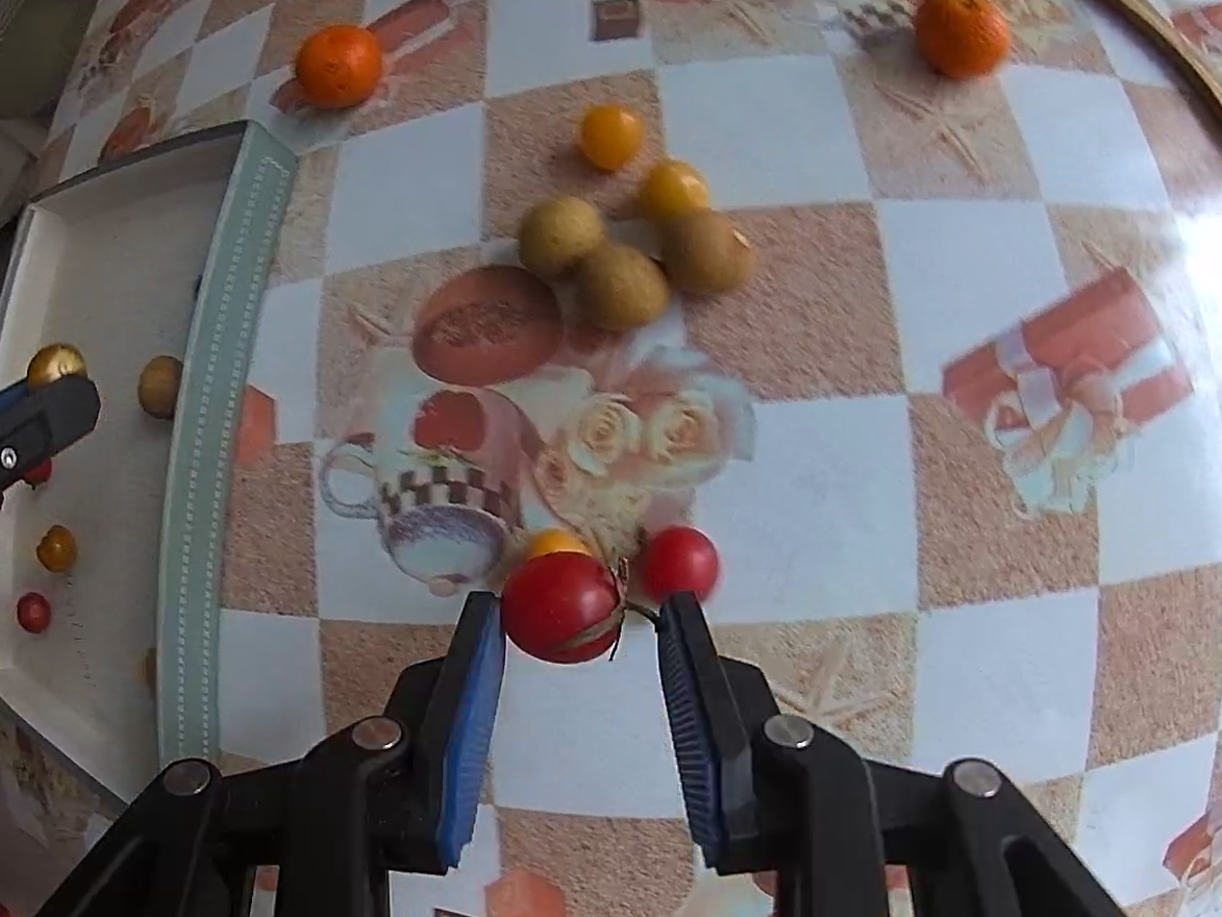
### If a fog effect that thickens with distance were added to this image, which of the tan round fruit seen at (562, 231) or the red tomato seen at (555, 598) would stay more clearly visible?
the red tomato

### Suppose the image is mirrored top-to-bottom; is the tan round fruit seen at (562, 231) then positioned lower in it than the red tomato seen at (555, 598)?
yes

